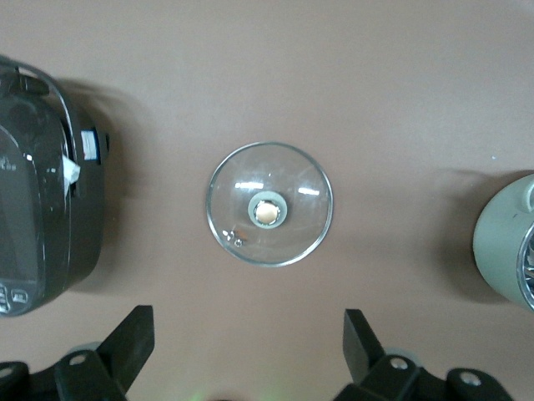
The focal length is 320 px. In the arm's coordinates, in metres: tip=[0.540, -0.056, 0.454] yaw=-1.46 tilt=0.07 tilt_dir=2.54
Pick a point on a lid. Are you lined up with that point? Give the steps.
Lid: at (269, 204)
Where the gripper would land: (274, 208)
Offset right in the image ~ -0.006 m
Offset up in the image ~ 0.006 m
Image right, in the arm's axes = (cos(yaw), sin(yaw)) = (cos(-1.46), sin(-1.46)) = (0.111, -0.994)
Image up, in the arm's axes = (-sin(yaw), cos(yaw)) = (0.994, 0.111)
Move = offset right * image right + offset up * image up = -0.006 * (0.111, -0.994) + 0.006 * (0.994, 0.111) = (0.005, 0.007) m
New position = tip + move = (0.540, -0.056) + (0.005, 0.007) = (0.545, -0.049) m
Distance to move = sqrt(0.005**2 + 0.007**2) = 0.009 m
Lined up (within 0.02 m)? 0.009 < 0.02, so yes
